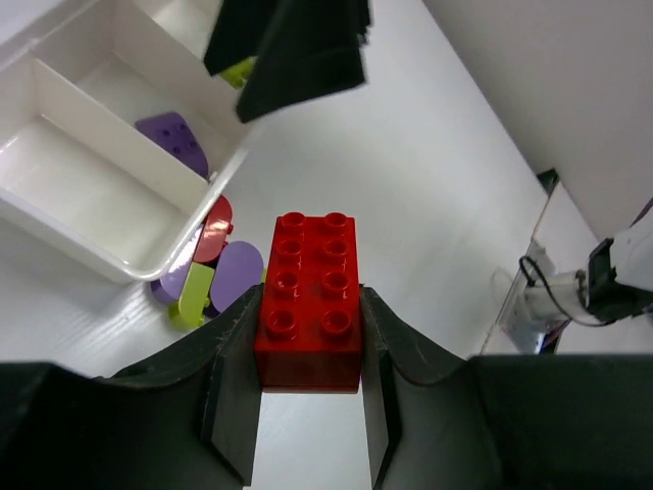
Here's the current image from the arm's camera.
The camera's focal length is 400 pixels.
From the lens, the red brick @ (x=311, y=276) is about five inches away.
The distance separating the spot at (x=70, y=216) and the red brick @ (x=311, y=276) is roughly nine inches.
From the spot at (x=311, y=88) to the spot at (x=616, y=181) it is twenty-nine inches.
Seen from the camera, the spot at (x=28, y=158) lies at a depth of eleven inches.
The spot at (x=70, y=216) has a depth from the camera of eleven inches.
